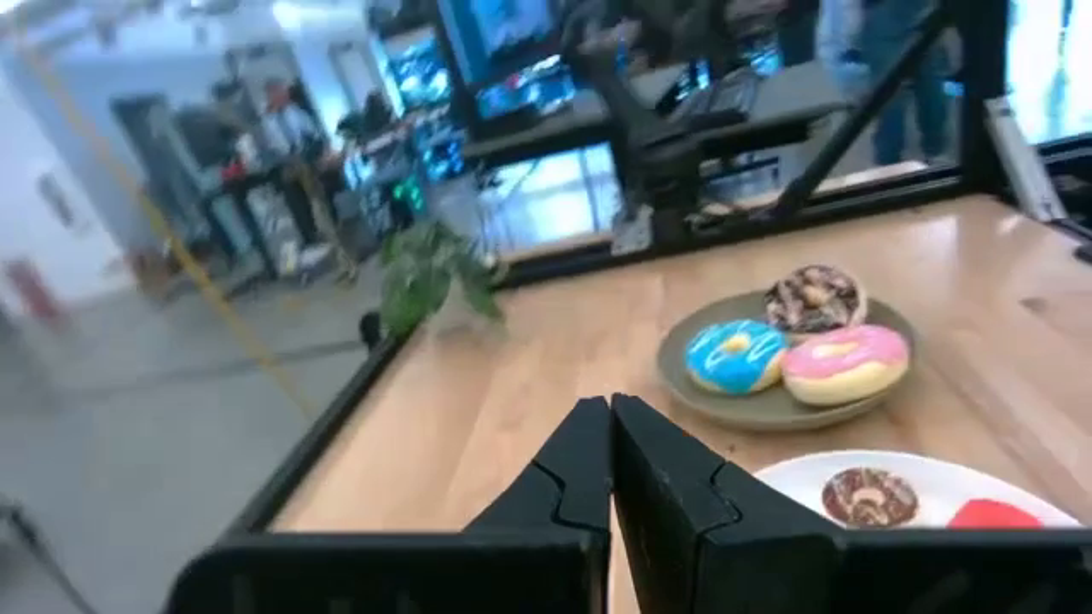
After spinning the image half a turn, is the blue-iced donut at (737, 350) on the left-hand side?
(a) no
(b) yes

(b)

If one arm comes in from the left edge of the photo and another from the right, which arm is farther from the chocolate donut at (871, 500), right or left?
(a) left
(b) right

(a)

